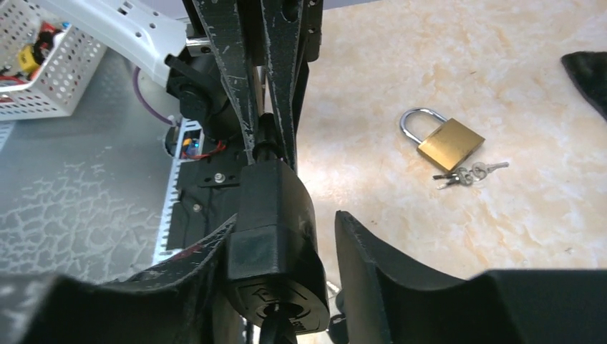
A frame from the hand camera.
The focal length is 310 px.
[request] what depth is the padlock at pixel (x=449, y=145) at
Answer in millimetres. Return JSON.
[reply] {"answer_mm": 381}
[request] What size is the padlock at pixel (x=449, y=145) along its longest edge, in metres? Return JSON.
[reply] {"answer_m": 0.104}
